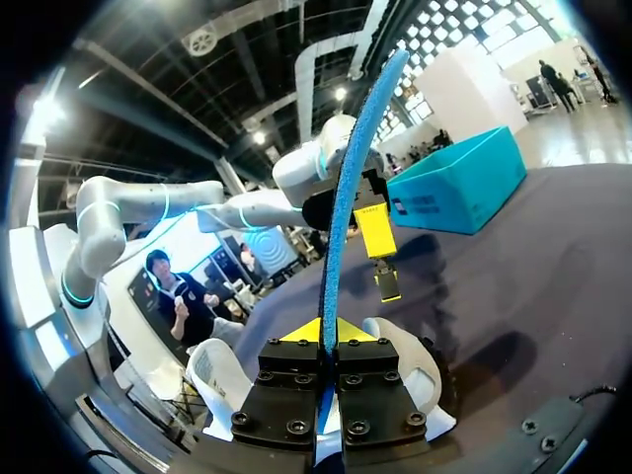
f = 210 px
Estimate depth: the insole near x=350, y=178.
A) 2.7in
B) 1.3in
A
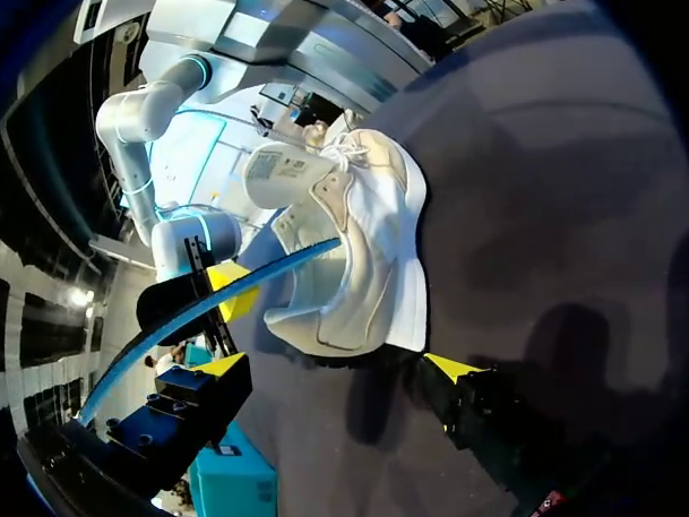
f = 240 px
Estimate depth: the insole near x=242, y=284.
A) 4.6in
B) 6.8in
A
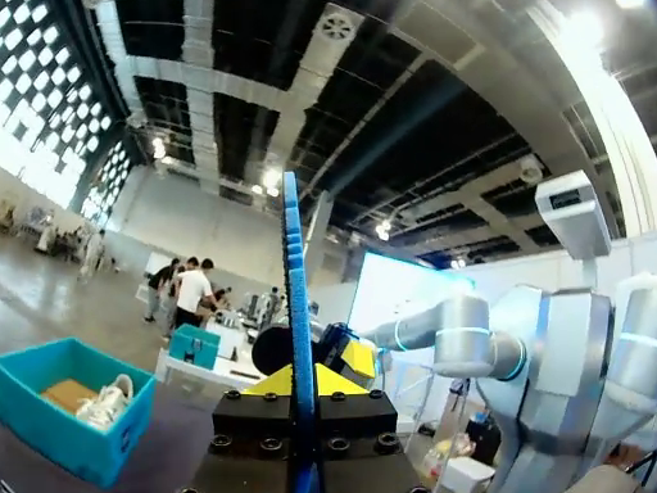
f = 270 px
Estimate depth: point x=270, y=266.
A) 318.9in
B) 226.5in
A
